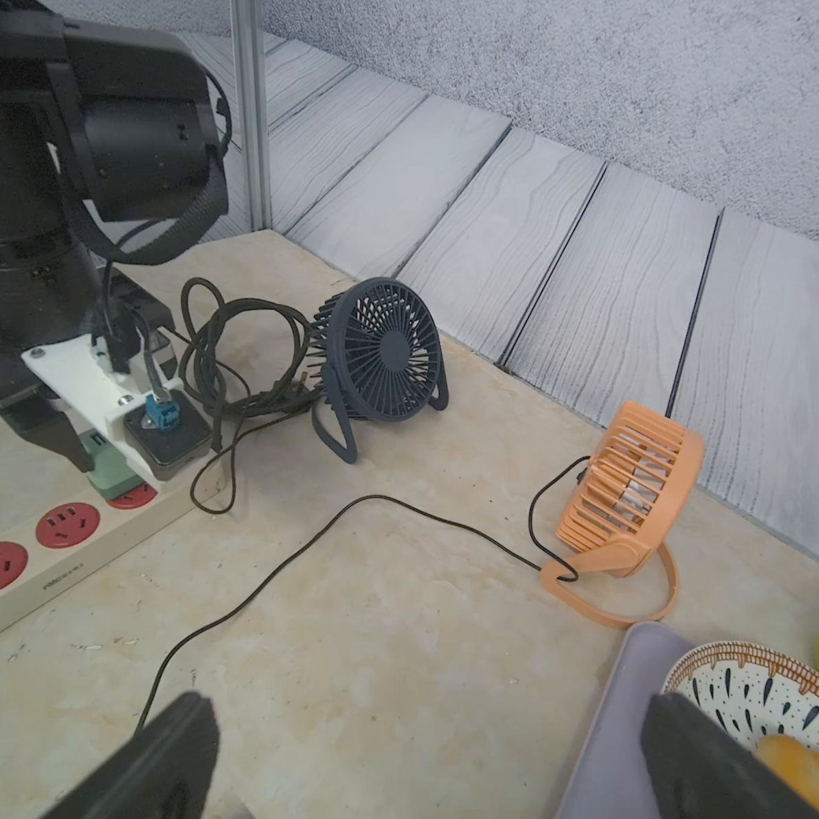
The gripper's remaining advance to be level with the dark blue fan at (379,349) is 0.348 m.
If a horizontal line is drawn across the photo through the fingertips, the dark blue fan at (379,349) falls above it.
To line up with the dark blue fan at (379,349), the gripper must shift left.
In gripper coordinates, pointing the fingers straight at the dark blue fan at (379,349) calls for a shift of 0.053 m left and 0.034 m down.
